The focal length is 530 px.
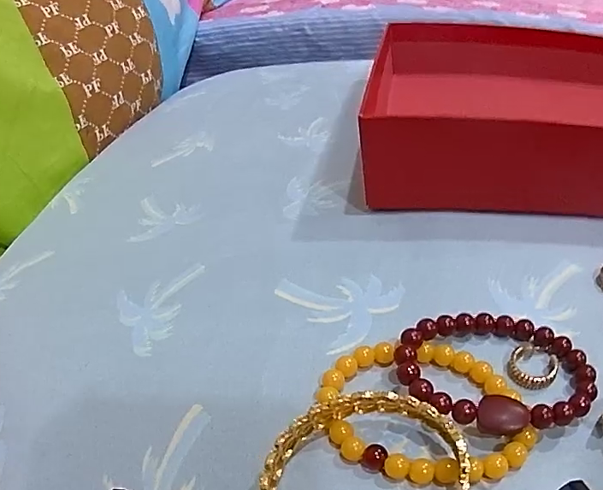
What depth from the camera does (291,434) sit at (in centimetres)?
15.1

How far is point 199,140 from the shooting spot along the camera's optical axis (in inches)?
14.68

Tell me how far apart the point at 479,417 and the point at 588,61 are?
0.39m

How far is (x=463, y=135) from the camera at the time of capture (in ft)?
0.74

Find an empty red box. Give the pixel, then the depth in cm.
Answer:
(575,158), 21.7 cm

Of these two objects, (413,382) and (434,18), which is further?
(434,18)

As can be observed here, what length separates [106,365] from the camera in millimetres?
195

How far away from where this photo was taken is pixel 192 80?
0.62m

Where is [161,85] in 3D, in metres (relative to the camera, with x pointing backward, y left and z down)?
(-0.498, 0.140, -0.163)

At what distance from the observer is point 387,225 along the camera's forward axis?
24.8cm

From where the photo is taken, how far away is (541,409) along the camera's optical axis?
140 mm

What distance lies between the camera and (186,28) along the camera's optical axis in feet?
1.83

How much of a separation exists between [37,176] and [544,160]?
1.055 ft

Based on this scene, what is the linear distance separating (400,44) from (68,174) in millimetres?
288

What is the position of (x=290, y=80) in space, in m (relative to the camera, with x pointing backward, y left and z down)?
(-0.469, 0.012, -0.152)

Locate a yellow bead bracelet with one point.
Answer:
(338, 375)

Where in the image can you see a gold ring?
(533, 367)

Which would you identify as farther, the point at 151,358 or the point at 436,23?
the point at 436,23

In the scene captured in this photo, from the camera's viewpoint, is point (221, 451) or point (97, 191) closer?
point (221, 451)

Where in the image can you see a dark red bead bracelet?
(492, 372)
